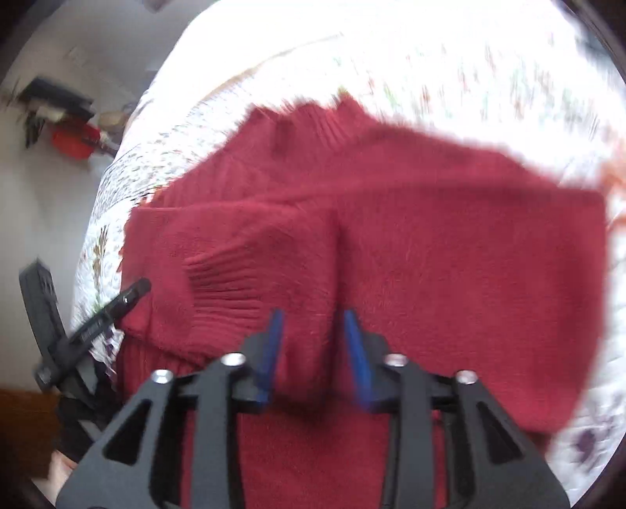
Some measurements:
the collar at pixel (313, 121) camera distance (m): 0.184
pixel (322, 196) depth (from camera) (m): 0.168
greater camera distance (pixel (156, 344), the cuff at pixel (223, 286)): pixel (156, 344)
